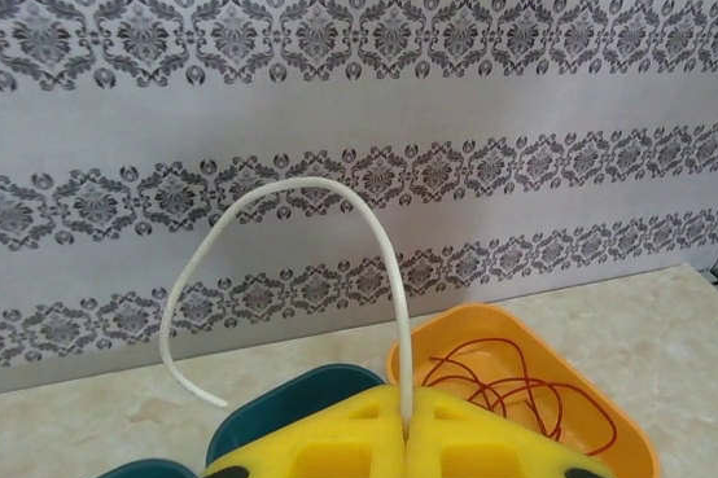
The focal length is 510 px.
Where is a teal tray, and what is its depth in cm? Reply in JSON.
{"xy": [328, 385], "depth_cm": 47.9}
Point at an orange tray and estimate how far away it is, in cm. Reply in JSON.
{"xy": [631, 457], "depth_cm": 45.7}
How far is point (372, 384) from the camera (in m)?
0.473
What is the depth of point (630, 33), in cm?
47.4
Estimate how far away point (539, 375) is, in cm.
53.1
